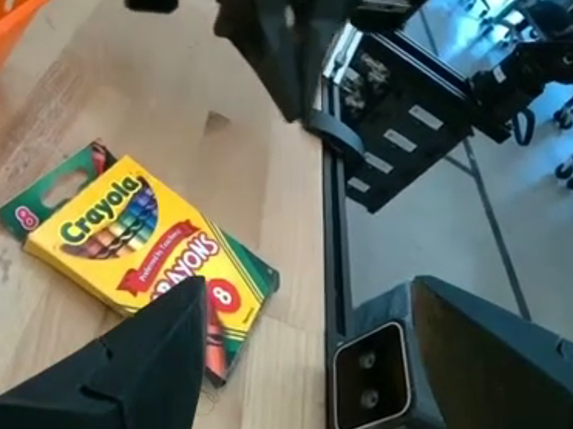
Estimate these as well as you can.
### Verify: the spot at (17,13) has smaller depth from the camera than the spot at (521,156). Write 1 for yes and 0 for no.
1

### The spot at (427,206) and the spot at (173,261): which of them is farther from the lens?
The spot at (427,206) is the farther one.

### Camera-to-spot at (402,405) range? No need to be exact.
Maybe 20 cm.

